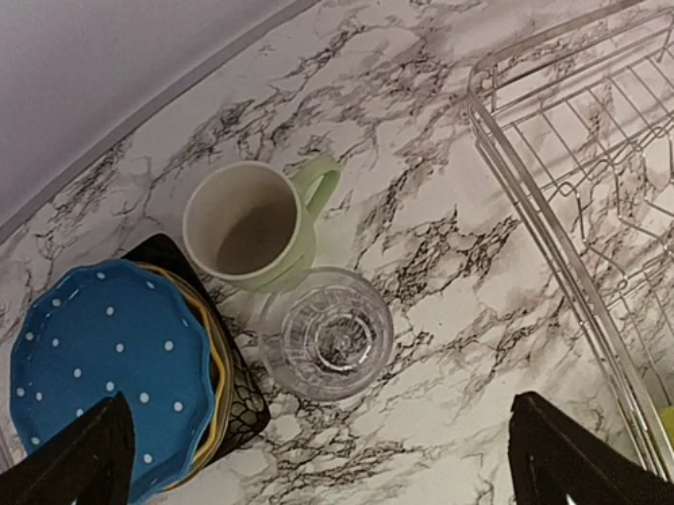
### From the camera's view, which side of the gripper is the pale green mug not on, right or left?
right

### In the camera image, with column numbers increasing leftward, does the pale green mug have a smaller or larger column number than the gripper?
larger

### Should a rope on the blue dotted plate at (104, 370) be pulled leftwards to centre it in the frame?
no

